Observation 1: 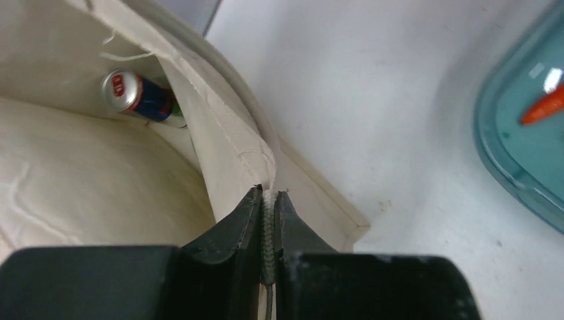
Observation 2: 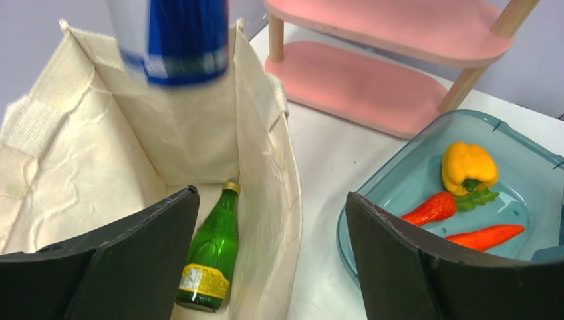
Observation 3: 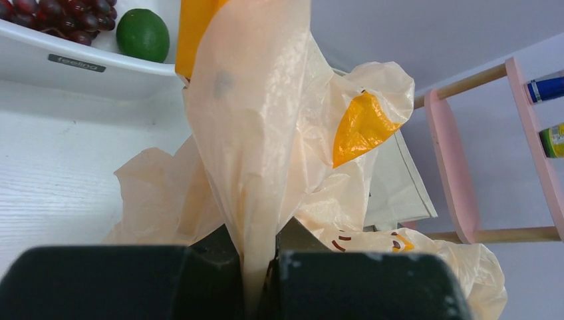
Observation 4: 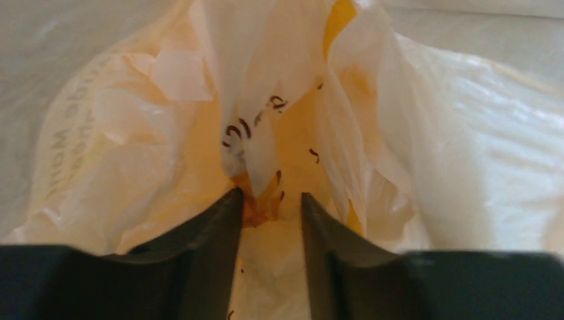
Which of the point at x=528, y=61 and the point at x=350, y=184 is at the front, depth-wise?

The point at x=350, y=184

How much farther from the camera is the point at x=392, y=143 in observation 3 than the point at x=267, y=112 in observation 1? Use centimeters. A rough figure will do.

15 cm

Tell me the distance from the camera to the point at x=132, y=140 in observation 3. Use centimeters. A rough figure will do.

39 cm

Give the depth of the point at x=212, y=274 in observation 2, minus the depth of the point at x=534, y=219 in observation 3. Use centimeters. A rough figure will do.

-37 cm

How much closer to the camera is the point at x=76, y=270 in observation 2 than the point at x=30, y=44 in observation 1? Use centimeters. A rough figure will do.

19 cm

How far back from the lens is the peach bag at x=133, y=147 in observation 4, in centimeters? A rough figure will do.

18 cm

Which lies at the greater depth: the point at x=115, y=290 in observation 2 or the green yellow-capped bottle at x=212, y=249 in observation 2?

The green yellow-capped bottle at x=212, y=249 in observation 2

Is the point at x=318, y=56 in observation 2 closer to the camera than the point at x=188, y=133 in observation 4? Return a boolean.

False

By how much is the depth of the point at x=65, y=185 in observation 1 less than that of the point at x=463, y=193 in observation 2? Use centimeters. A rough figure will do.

25 cm

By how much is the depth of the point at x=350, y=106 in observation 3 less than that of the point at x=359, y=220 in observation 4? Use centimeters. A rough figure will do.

4 cm

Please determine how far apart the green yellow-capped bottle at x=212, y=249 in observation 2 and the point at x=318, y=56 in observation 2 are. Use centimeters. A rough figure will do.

46 cm

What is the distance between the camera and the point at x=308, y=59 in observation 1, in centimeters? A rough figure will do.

41 cm

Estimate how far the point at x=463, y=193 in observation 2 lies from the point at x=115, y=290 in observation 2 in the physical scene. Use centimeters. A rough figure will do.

51 cm

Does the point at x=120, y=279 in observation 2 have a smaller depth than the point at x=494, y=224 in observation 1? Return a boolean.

True

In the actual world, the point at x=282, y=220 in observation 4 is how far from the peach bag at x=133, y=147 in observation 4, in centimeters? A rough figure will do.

10 cm

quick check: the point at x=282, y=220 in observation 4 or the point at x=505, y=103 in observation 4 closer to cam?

The point at x=282, y=220 in observation 4

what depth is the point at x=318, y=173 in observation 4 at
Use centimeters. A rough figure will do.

16 cm

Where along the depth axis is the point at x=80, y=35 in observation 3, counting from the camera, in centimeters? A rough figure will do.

32 cm

